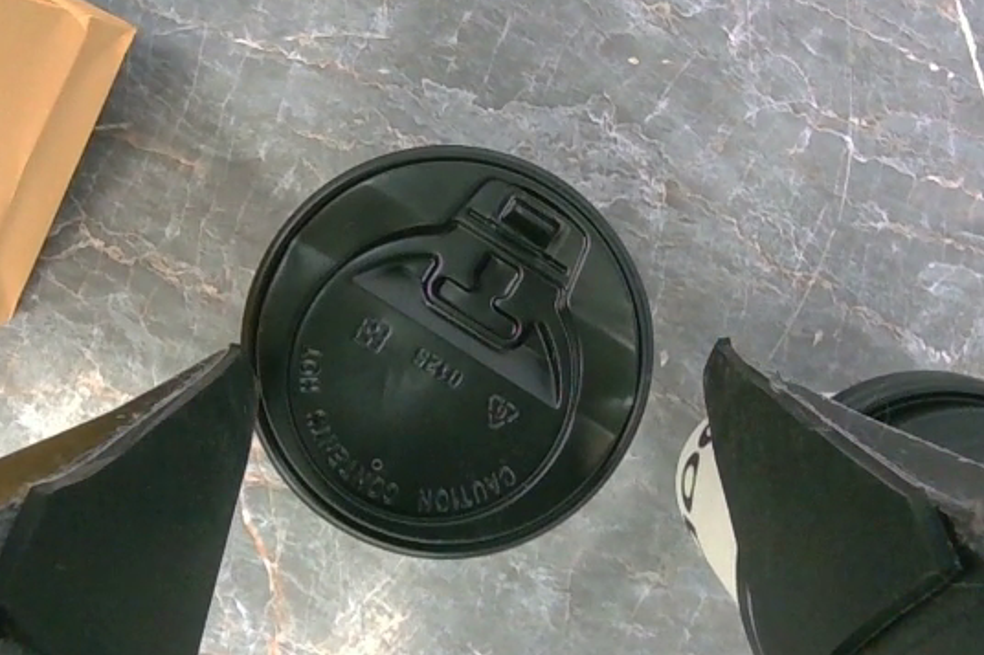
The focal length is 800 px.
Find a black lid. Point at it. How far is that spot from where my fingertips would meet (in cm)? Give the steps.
Where the fingertips would meet: at (479, 365), depth ≈ 15.0 cm
Black lid: at (450, 336), depth ≈ 16.1 cm
Forward = object depth - fingertip depth = 16.1 - 15.0 = 1.1 cm
Right of the fingertips ≈ -0.6 cm
Down from the fingertips ≈ -0.4 cm
Straight-line distance = √(forward² + right² + down²) = √(1.1² + (-0.6)² + (-0.4)²) = 1.3 cm
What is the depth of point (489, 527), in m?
0.17
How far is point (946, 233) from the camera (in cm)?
29.4
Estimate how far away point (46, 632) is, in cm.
7.9
